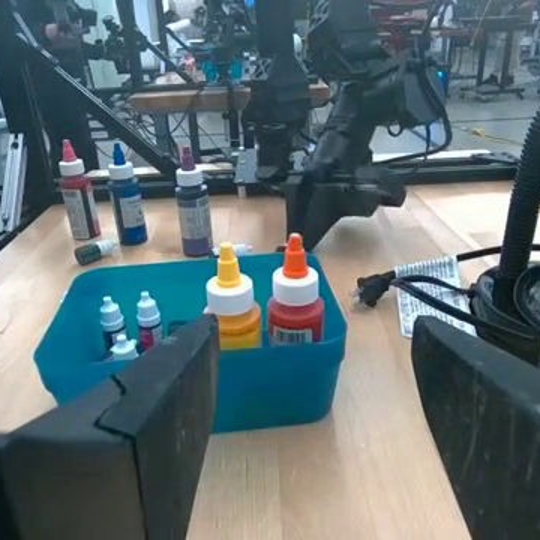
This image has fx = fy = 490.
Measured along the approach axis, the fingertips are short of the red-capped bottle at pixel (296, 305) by 156mm.
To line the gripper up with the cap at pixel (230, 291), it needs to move 34mm to the left.
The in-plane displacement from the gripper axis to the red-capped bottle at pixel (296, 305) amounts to 3mm to the right and 59mm down.
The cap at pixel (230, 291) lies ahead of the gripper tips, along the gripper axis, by 153mm.
